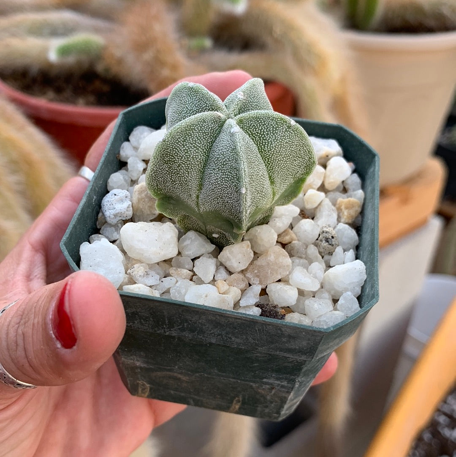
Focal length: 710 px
Going straight from the beige pebble near (x=143, y=204) to the small gray stone near (x=117, y=206) covers 8 mm.
Measured from the camera, the closer of the astrophytum myriostigma cactus near (x=226, y=160) and the beige pebble near (x=143, y=204) is the astrophytum myriostigma cactus.
The white pebble near (x=150, y=241) appears at a camera distance of 163 mm.
The astrophytum myriostigma cactus near (x=226, y=160) is approximately 36 mm in width.
